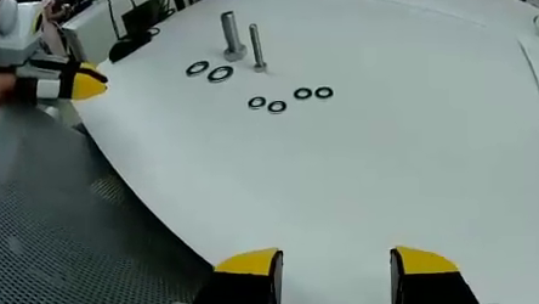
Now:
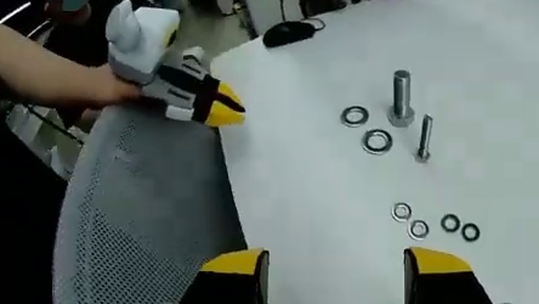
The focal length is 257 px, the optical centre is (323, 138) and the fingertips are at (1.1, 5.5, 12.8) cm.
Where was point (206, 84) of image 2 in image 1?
[70, 65]
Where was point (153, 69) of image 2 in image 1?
[25, 50]
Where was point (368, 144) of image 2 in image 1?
[213, 77]
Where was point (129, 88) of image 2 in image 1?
[7, 79]
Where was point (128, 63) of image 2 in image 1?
[6, 46]
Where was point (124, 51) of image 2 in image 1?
[4, 35]
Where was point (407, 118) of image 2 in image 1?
[240, 50]
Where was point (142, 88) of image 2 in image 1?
[17, 70]
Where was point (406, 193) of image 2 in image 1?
[255, 92]
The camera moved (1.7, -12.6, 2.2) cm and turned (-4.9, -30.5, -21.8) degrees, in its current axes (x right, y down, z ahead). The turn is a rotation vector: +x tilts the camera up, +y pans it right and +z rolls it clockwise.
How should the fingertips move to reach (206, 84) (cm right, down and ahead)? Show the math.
In image 1: (70, 65)
Lens distortion: too large to triangulate
Depth ≈ 27.2 cm
Right of the camera ≈ -13.6 cm
Down from the camera ≈ -6.3 cm
Offset = (right, down, depth) − fingertips = (-13.6, -6.3, 27.2) − (1.1, 5.5, 12.8) = (-14.7, -11.8, 14.4) cm
Between the fingers? no
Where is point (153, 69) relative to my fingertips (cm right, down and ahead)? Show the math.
In image 1: (25, 50)
Lens distortion: too large to triangulate
Depth ≈ 20.5 cm
Right of the camera ≈ -16.7 cm
Down from the camera ≈ -6.7 cm
Offset = (right, down, depth) − fingertips = (-16.7, -6.7, 20.5) − (1.1, 5.5, 12.8) = (-17.8, -12.2, 7.7) cm
Between the fingers? no
